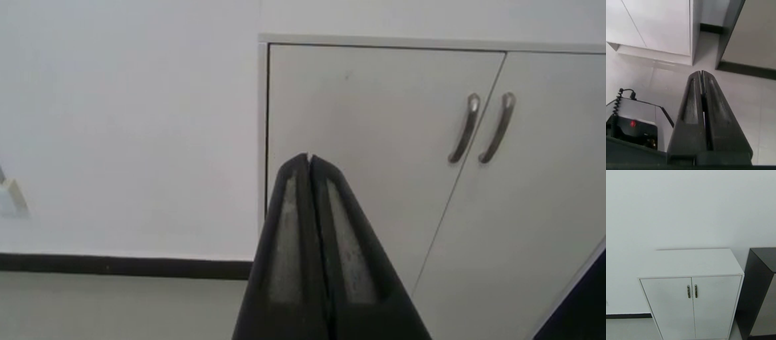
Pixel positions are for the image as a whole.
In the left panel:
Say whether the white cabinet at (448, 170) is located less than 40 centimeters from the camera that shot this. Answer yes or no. no
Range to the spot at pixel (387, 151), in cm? about 47.7 centimeters
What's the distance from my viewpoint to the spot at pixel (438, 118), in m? about 0.455 meters
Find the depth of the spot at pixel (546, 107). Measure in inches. about 18.0 inches
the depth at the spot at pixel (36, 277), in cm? about 93.1 centimeters
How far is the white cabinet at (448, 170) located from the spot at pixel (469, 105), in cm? about 8.6 centimeters
